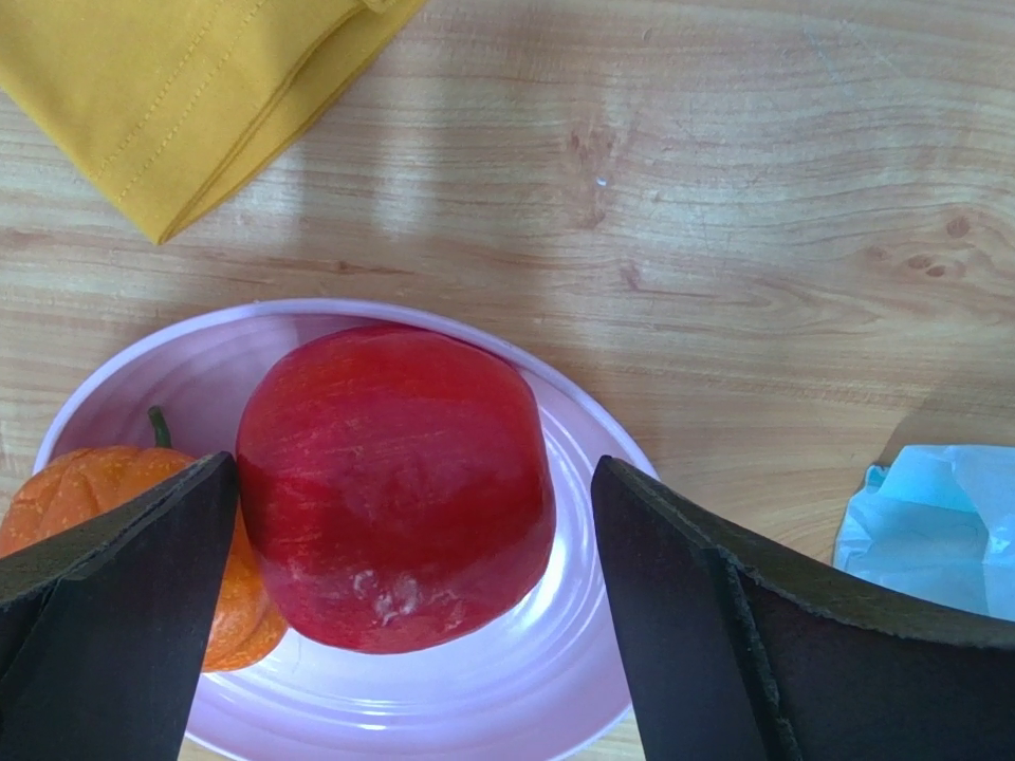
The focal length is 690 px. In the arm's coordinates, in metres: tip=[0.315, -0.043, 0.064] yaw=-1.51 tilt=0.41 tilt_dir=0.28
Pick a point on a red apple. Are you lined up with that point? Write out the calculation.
Red apple: at (395, 489)
Where the gripper would land: (414, 474)
Offset right in the picture ≈ -0.002 m
Offset up in the picture ≈ 0.005 m, after correcting for the viewing angle (in raw pixels, the point is below the landing spot)
Picture right, in the arm's axes = (cos(yaw), sin(yaw)) = (cos(-1.51), sin(-1.51)) = (0.061, -0.998)
Picture up, in the arm's axes = (-sin(yaw), cos(yaw)) = (0.998, 0.061)
Move = offset right · picture right + offset up · picture up = -0.002 · (0.061, -0.998) + 0.005 · (0.998, 0.061) = (0.005, 0.002) m
New position = tip + move = (0.315, -0.043) + (0.005, 0.002) = (0.320, -0.041) m
Distance to move = √(0.005² + 0.002²) = 0.005 m
Lined up (within 0.02 m)? 0.005 < 0.02, so yes
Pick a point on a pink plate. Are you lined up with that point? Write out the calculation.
Pink plate: at (514, 693)
Where the gripper would land: (414, 474)
Offset right in the picture ≈ 0.033 m
Offset up in the picture ≈ -0.127 m
Picture right, in the arm's axes = (cos(yaw), sin(yaw)) = (cos(-1.51), sin(-1.51)) = (0.061, -0.998)
Picture up, in the arm's axes = (-sin(yaw), cos(yaw)) = (0.998, 0.061)
Move = offset right · picture right + offset up · picture up = 0.033 · (0.061, -0.998) + (-0.127) · (0.998, 0.061) = (-0.125, -0.041) m
New position = tip + move = (0.315, -0.043) + (-0.125, -0.041) = (0.190, -0.084) m
Distance to move = √((-0.125)² + (-0.041)²) = 0.132 m
Lined up (within 0.02 m)? 0.132 ≥ 0.02, so no
